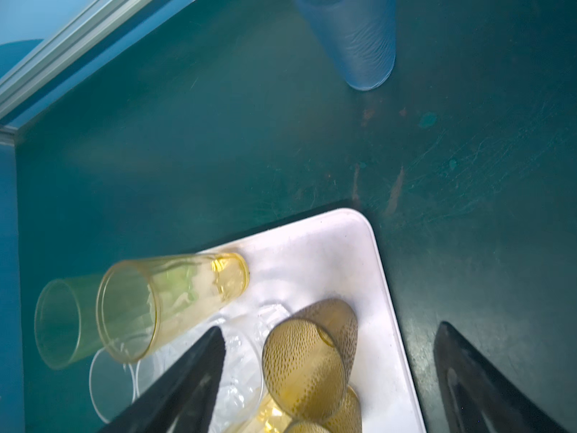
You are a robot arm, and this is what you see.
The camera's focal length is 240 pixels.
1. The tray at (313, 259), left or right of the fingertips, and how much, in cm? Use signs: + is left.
1.2
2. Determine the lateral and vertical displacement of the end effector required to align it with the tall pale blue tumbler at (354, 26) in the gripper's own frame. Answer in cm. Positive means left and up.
(-2.3, 11.9)
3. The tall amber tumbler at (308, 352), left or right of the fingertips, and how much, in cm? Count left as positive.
1.5
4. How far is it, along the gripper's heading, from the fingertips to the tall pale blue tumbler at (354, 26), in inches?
6.3
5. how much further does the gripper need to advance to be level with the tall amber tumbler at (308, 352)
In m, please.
0.106
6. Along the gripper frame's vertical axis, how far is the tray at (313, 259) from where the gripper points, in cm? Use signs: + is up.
-10.5
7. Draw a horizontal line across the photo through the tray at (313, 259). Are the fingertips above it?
no
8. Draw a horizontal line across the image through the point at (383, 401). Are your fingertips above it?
yes
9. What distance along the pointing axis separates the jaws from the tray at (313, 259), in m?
0.184
